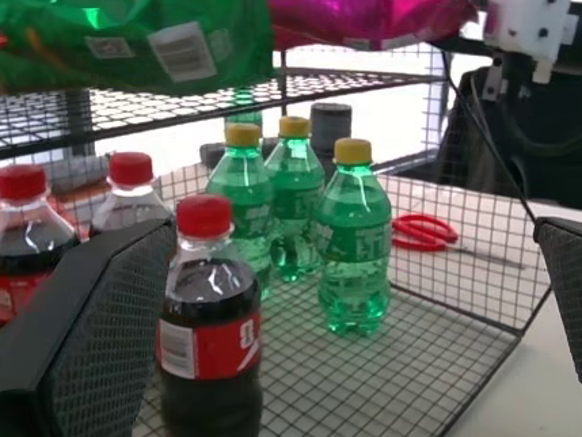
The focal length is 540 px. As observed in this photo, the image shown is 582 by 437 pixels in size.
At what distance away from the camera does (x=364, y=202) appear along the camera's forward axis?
399 millimetres

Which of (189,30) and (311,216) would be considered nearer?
(189,30)

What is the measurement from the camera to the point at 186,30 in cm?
20.7

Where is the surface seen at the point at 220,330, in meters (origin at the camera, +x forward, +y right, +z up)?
(0.283, -0.037, -0.058)

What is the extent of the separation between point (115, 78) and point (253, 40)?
0.204 feet

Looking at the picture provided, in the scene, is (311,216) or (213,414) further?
(311,216)

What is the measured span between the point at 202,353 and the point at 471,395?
193 millimetres

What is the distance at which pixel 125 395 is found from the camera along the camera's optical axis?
78 millimetres

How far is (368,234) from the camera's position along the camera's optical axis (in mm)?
399

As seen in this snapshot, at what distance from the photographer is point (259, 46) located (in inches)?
9.73

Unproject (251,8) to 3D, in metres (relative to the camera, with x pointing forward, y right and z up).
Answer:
(0.219, -0.016, 0.088)

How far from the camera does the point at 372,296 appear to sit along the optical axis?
1.388 feet

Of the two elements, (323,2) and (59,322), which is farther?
(323,2)

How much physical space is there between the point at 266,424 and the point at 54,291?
0.301 m

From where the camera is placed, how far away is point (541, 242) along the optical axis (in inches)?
4.04

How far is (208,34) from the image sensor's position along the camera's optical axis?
21.2 cm

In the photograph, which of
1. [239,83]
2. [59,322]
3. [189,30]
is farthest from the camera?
[239,83]

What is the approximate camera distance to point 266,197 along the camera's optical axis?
0.442m

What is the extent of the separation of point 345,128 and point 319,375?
1.504 ft

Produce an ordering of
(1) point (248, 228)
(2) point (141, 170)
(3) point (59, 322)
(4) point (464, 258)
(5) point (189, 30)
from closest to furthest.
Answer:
1. (3) point (59, 322)
2. (5) point (189, 30)
3. (2) point (141, 170)
4. (1) point (248, 228)
5. (4) point (464, 258)

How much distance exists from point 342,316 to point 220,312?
166mm

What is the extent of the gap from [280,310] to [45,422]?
1.359 feet

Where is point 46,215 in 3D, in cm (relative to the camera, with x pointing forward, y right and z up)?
(33.1, -15.0, 0.2)
